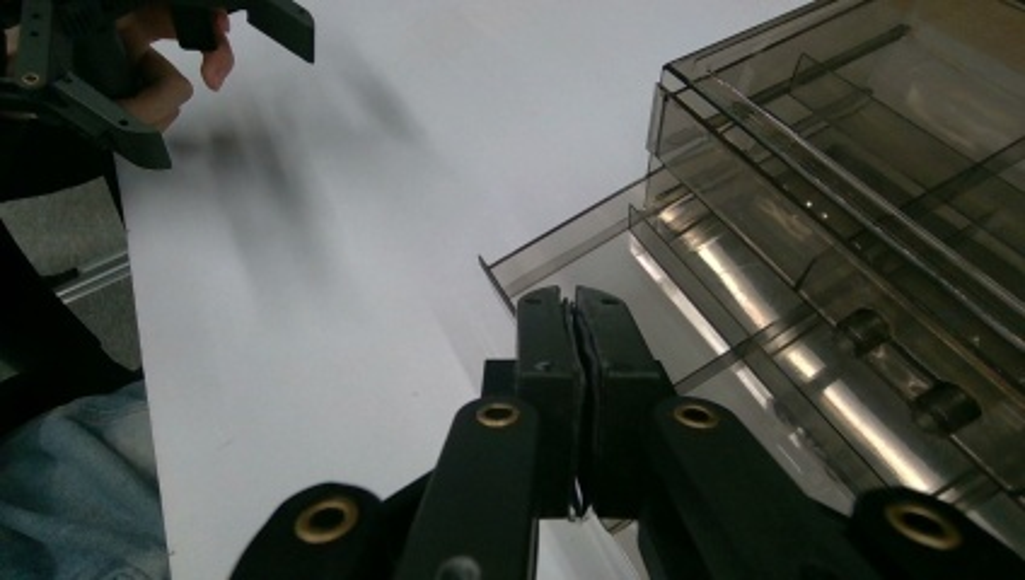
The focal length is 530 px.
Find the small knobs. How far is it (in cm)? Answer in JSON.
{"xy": [944, 407], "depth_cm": 12.8}
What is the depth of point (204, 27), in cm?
27.3
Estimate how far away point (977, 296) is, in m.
0.124
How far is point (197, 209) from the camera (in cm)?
32.8
